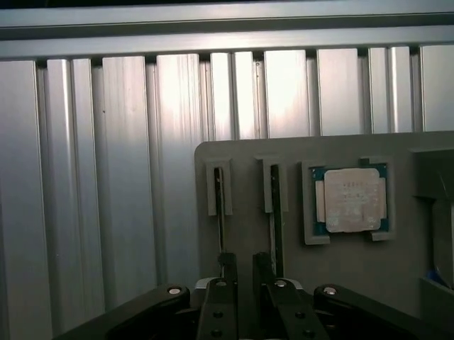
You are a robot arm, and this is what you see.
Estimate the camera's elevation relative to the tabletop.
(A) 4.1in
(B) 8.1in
B
